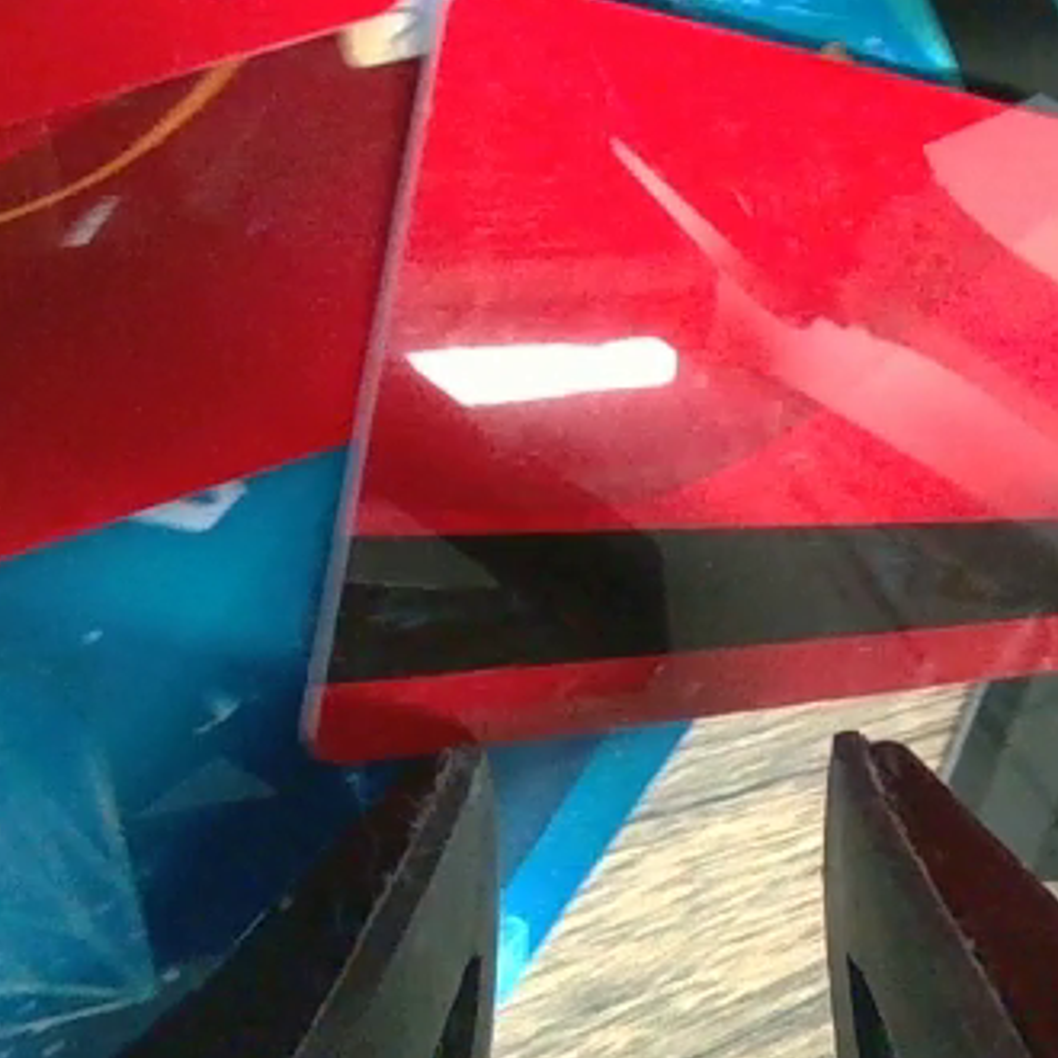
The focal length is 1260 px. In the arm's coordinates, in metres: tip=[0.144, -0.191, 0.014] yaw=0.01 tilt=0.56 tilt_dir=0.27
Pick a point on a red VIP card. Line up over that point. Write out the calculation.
Red VIP card: pixel (787, 351)
Spot straight below the gripper: (609, 762)
Offset right in the picture ≈ 0.015 m
Offset up in the picture ≈ 0.032 m
Picture right, in the arm's axes = (cos(yaw), sin(yaw)) = (cos(0.01), sin(0.01)) = (1.000, 0.010)
Picture up, in the arm's axes = (-sin(yaw), cos(yaw)) = (-0.010, 1.000)
Move = offset right × picture right + offset up × picture up = 0.015 × (1.000, 0.010) + 0.032 × (-0.010, 1.000) = (0.015, 0.032) m
Target = tip + move = (0.144, -0.191) + (0.015, 0.032) = (0.159, -0.159) m
Length of the move = √(0.015² + 0.032²) = 0.035 m
Lined up to begin with (within 0.02 m)? 0.035 ≥ 0.02, so no
